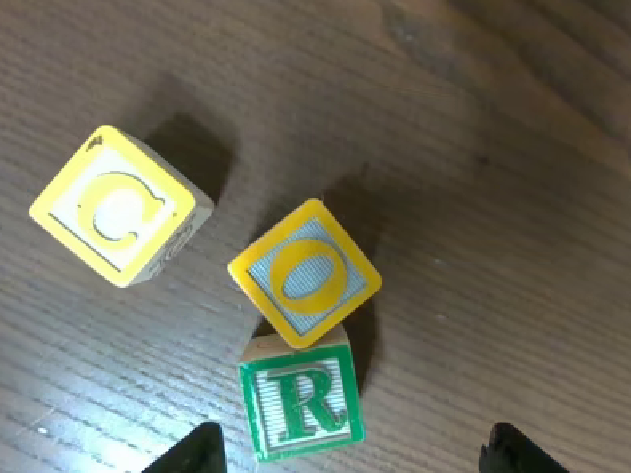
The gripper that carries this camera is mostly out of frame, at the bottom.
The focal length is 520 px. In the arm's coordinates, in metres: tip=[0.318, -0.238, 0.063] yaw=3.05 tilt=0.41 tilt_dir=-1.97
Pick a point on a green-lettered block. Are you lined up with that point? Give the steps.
Green-lettered block: pixel (302, 400)
Going straight down, the gripper lands at: (325, 390)
Gap right in the picture ≈ -0.006 m
Gap up in the picture ≈ -0.003 m
Picture right, in the arm's axes = (cos(yaw), sin(yaw)) = (cos(3.05), sin(3.05)) = (-0.996, 0.091)
Picture up, in the arm's axes = (-sin(yaw), cos(yaw)) = (-0.091, -0.996)
Move = gap right * picture right + gap up * picture up = -0.006 * (-0.996, 0.091) + (-0.003) * (-0.091, -0.996) = (0.006, 0.002) m
New position = tip + move = (0.318, -0.238) + (0.006, 0.002) = (0.324, -0.236) m
Length of the move = sqrt(0.006^2 + 0.002^2) = 0.006 m
Lined up (within 0.02 m)? 0.006 < 0.02, so yes
